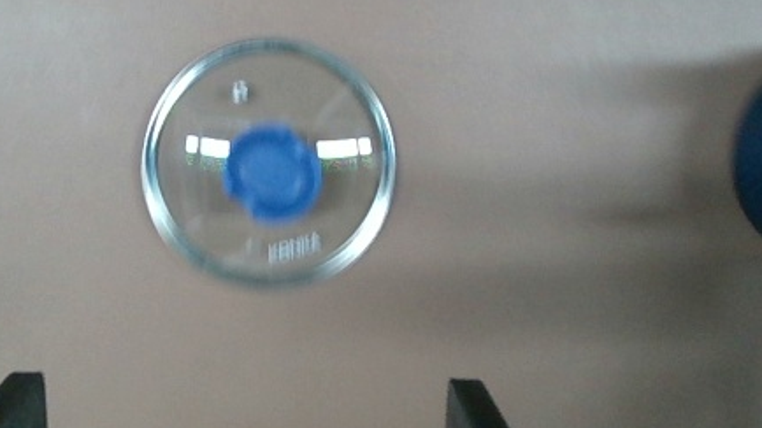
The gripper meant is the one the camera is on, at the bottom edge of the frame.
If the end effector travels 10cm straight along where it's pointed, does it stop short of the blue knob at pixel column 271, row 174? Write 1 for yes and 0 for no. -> 1
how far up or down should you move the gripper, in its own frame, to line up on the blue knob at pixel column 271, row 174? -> up: 3.0cm
